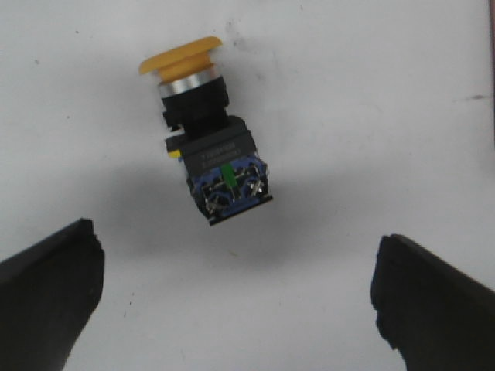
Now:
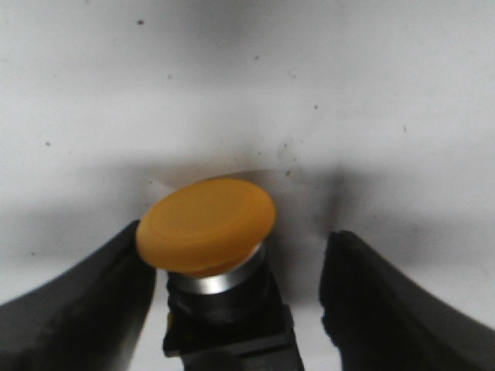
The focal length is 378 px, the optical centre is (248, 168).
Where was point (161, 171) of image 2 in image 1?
[152, 47]
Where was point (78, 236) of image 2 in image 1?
[100, 100]
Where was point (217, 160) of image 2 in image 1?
[188, 37]
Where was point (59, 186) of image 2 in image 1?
[85, 63]
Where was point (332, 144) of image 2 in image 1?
[259, 21]
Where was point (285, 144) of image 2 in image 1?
[229, 22]
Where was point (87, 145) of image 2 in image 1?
[102, 32]
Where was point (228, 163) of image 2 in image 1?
[195, 39]
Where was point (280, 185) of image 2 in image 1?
[231, 52]
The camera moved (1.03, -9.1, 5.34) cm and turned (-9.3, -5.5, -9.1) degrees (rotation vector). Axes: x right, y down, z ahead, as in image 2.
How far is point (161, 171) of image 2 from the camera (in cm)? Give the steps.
Same point in image 1: (152, 47)
Lens distortion: small
Without the rotation = (152, 47) rotated by (9.3, 5.5, 9.1) degrees = (211, -34)
Parallax in y = -34 − 171 = -205 px
Pixels from centre = -34 − 168 = -202 px
Depth = (focal length × move down − pixels from centre × move ahead) / parallax = (378 × (-9.1) − (-202) × 5.34) / (-205) = (-3439.8 − (-1078.68)) / (-205) = -2361.12 / (-205) = 11.5 cm
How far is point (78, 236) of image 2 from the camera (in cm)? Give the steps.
Same point in image 1: (100, 100)
Lens distortion: small
Without the rotation = (100, 100) rotated by (9.3, 5.5, 9.1) degrees = (152, 17)
Parallax in y = 17 − 236 = -219 px
Pixels from centre = 17 − 168 = -151 px
Depth = (focal length × move down − pixels from centre × move ahead) / parallax = (378 × (-9.1) − (-151) × 5.34) / (-219) = (-3439.8 − (-806.34)) / (-219) = -2633.46 / (-219) = 12.0 cm
